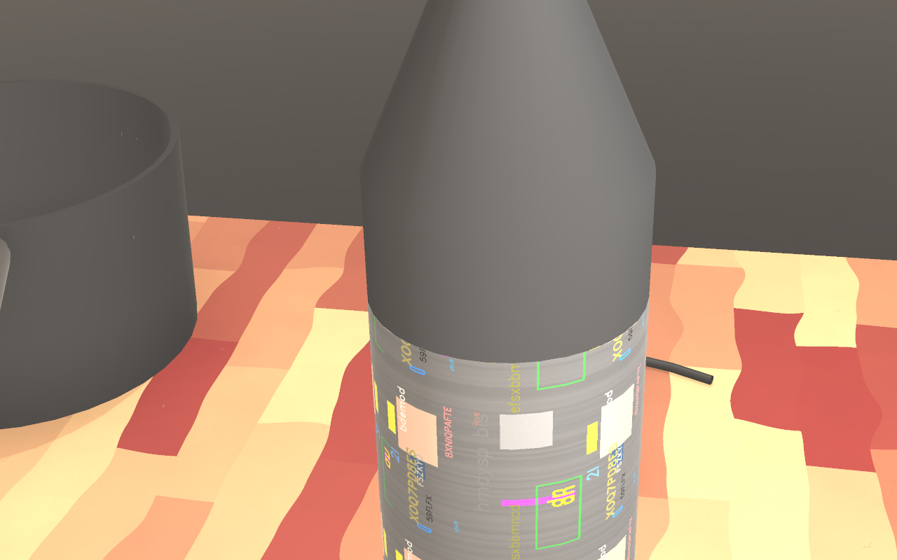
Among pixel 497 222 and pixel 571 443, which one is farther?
pixel 571 443

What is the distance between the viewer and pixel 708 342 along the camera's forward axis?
2.019 feet

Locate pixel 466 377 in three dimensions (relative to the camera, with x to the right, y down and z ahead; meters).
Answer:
(0.004, 0.024, 0.333)

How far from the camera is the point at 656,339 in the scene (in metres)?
0.62

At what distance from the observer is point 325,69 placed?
2905mm

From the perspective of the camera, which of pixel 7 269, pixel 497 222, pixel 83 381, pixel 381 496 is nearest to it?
pixel 497 222

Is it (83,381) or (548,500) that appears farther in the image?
(83,381)

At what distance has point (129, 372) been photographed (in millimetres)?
589

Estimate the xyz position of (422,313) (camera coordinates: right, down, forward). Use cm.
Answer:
(-0.6, 0.8, 33.0)

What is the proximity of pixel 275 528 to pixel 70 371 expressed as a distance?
0.12 metres

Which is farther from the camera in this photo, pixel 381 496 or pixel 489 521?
pixel 381 496

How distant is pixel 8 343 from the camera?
0.55 metres

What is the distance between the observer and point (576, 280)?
1.054ft

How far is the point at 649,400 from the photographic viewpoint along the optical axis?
57.6 cm

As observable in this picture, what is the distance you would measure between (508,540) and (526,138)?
11.2cm

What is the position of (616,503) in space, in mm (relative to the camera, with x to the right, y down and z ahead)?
(46, 61, 367)

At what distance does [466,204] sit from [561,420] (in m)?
0.07

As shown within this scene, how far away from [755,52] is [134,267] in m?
2.54

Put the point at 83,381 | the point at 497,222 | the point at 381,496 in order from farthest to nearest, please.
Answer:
1. the point at 83,381
2. the point at 381,496
3. the point at 497,222

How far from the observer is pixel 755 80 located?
2.79m

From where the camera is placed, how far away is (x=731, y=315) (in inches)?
25.05

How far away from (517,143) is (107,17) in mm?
3126

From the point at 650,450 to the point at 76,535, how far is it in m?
0.23
